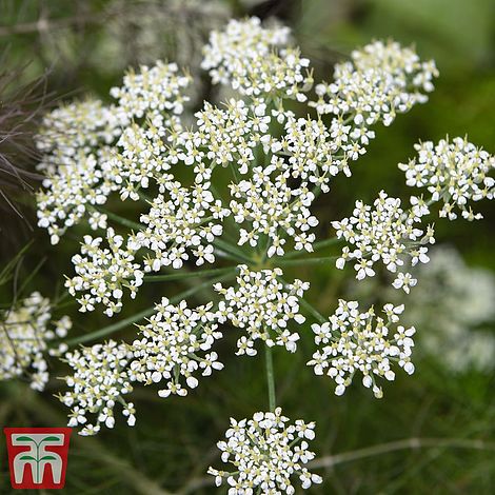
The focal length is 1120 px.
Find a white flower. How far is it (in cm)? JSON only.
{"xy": [376, 85], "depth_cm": 23.5}
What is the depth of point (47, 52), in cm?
28.6
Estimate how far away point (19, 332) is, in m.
0.225
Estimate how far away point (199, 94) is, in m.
0.279
